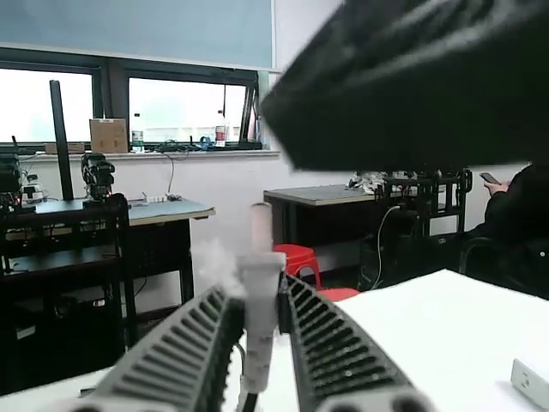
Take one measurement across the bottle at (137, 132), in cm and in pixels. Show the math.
Real span ~ 17.1 cm
Endpoints: (137, 113), (137, 152)
Span in pixels = 152 - 113 = 39 px
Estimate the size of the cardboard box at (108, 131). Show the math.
Real span ~ 12.8 cm
Endpoints: (108, 119), (109, 152)
Span in pixels = sqrt((109 - 108)**2 + (152 - 119)**2) = 33 px
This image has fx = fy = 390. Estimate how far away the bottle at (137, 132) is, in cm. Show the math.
Distance = focal length * real span / span in pixels = 390 * 17.1 / 39 = 171.0 cm
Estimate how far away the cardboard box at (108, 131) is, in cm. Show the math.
Distance = focal length * real span / span in pixels = 390 * 12.8 / 33 = 151.3 cm
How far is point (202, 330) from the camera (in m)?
0.099
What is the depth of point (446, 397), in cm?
34.7
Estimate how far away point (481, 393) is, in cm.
35.2
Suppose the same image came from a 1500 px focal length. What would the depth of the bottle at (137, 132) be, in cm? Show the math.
Distance = focal length * real span / span in pixels = 1500 * 17.1 / 39 = 657.7 cm
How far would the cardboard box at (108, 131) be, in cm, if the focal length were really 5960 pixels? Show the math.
Distance = focal length * real span / span in pixels = 5960 * 12.8 / 33 = 2311.8 cm
